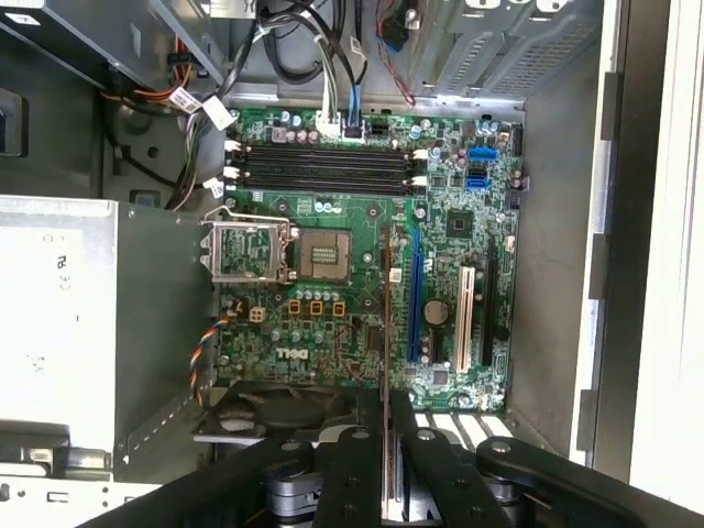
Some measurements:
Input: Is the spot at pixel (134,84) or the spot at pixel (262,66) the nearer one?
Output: spot at pixel (134,84)
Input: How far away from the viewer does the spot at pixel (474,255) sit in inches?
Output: 14.0
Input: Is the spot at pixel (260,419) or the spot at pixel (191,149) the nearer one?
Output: spot at pixel (260,419)
